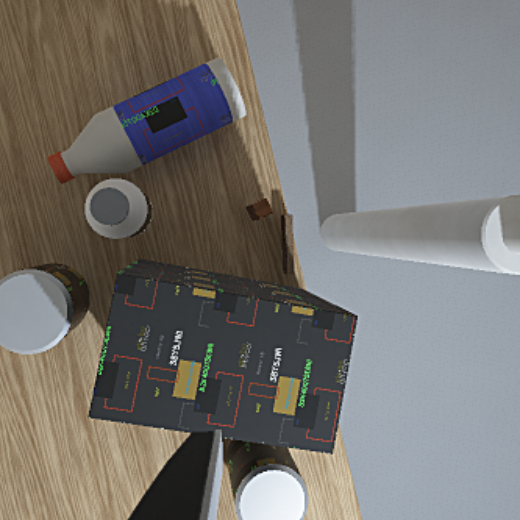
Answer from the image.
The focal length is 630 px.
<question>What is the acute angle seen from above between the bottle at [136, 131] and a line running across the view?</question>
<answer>Roughly 27 degrees</answer>
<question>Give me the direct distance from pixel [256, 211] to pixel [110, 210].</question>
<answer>Roughly 0.165 m</answer>
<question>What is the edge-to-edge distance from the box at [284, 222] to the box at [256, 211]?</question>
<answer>Roughly 0.017 m</answer>
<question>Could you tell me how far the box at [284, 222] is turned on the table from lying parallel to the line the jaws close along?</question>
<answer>Roughly 89 degrees</answer>
